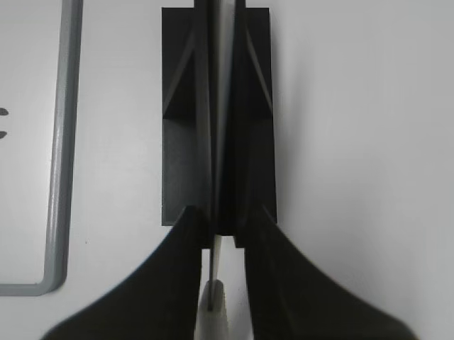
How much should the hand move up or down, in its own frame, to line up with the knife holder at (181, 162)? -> 2.3 cm down
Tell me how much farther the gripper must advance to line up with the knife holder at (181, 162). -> approx. 10.5 cm
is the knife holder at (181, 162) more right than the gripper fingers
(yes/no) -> no
